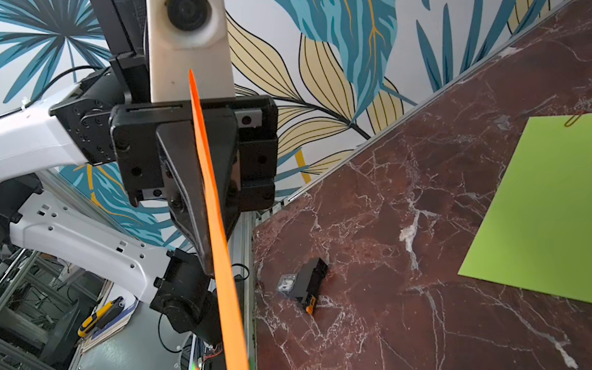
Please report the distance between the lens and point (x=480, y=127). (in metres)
0.523
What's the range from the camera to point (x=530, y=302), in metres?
0.334
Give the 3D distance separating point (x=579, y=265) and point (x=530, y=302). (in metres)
0.048
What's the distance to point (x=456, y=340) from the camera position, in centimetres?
34.4
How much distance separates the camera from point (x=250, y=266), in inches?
24.6
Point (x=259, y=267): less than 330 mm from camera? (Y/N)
N
